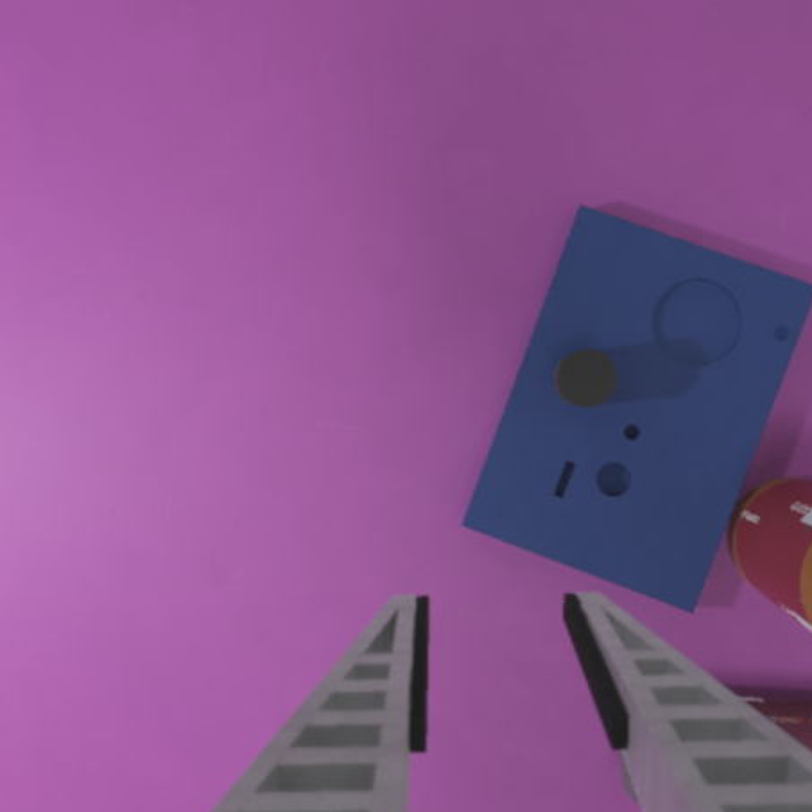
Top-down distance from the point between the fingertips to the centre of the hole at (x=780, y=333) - 6.3 inches
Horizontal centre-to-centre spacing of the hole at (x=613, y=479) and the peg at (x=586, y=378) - 2.2 inches
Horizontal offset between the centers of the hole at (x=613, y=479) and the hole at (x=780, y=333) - 4.5 inches
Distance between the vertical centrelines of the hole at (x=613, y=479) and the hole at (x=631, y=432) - 1.0 inches
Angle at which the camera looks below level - 82°
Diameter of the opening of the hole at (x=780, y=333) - 0.3 inches
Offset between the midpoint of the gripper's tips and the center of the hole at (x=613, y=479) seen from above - 2.3 inches
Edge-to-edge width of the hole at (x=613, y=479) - 0.7 inches
